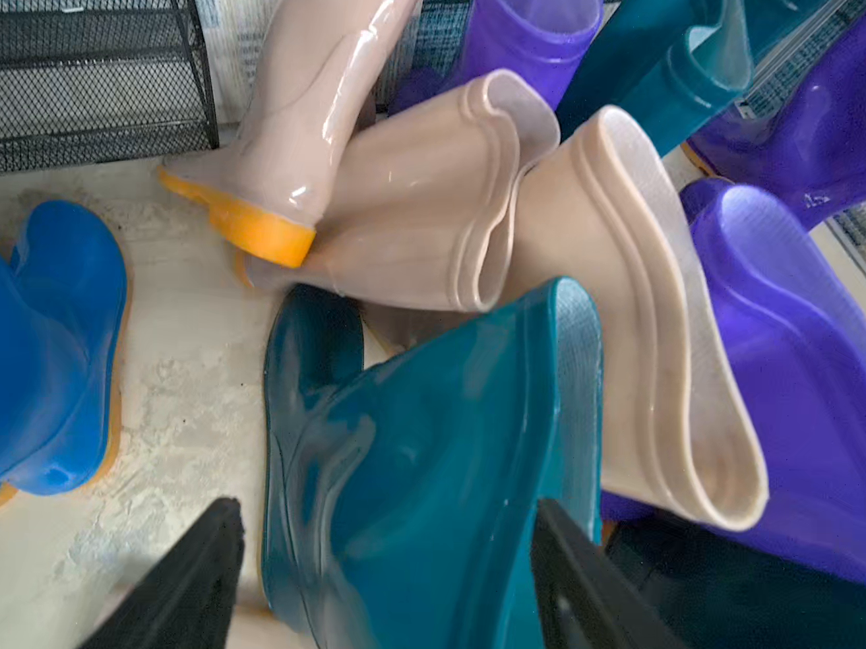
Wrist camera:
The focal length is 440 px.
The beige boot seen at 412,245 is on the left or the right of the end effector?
For the beige boot seen at 412,245, it's right.
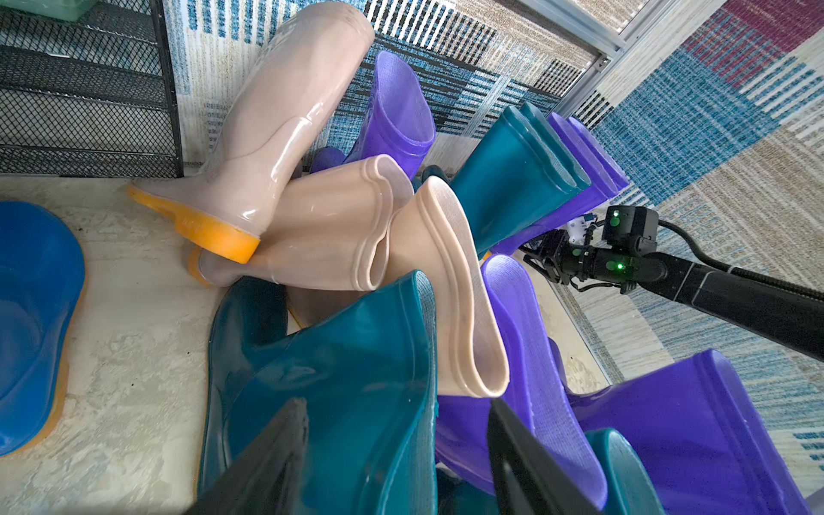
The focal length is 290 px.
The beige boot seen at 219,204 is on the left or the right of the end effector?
For the beige boot seen at 219,204, it's left.
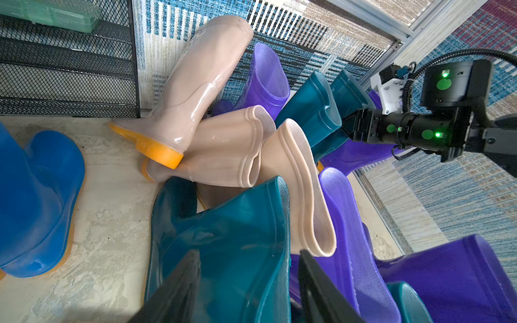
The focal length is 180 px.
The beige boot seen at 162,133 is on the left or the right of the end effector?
For the beige boot seen at 162,133, it's left.
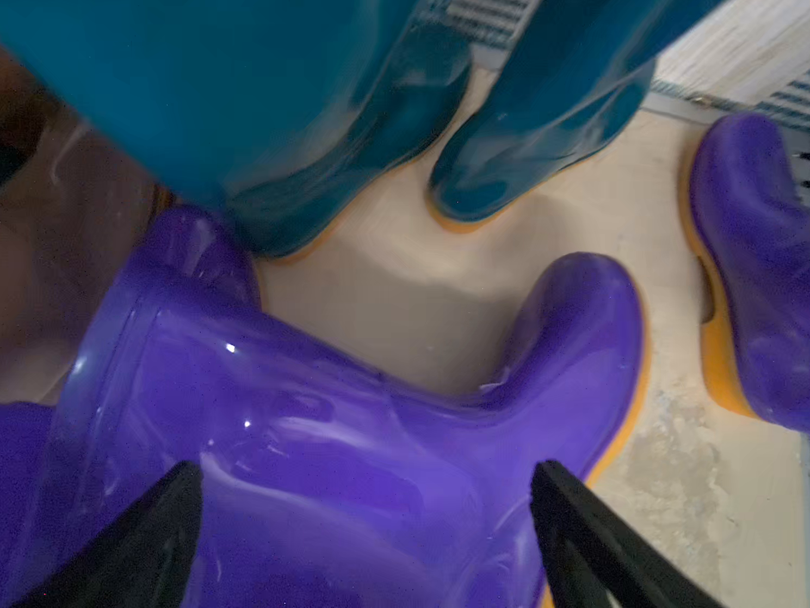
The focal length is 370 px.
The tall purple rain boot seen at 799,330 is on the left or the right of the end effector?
For the tall purple rain boot seen at 799,330, it's right.
